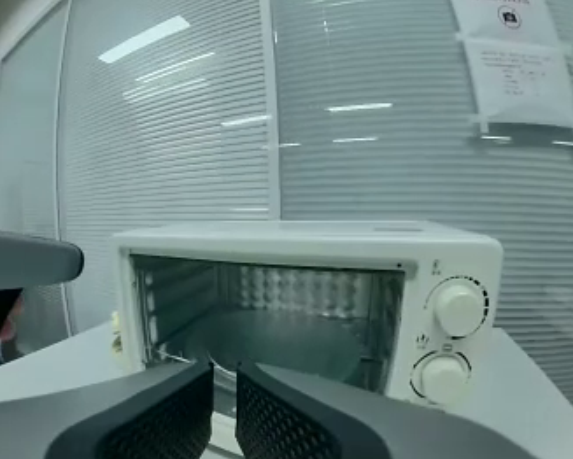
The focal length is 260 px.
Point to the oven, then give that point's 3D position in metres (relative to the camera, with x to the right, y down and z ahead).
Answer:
(431, 260), at (0.113, 0.023, 0.201)

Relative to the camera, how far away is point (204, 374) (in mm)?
91

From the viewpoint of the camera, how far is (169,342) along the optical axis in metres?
0.364

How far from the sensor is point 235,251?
9.54 inches

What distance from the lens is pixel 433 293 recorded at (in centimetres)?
20.1

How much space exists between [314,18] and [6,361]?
134.6cm

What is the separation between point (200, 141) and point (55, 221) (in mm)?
901

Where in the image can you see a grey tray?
[295, 335]

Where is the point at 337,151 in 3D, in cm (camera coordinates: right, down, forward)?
(13.2, -19.6, 66.9)

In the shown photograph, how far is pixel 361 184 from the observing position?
0.663 metres

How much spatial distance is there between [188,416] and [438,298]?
0.638 feet

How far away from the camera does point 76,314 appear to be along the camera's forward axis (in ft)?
3.238

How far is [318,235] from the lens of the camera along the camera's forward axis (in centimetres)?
23.9

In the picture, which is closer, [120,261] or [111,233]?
[120,261]

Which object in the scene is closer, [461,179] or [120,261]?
[120,261]

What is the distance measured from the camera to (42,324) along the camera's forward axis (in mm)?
1093

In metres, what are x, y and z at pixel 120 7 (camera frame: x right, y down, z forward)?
(-0.662, -0.990, 0.803)

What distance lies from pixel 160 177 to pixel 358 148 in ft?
2.012

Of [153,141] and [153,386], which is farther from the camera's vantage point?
[153,141]
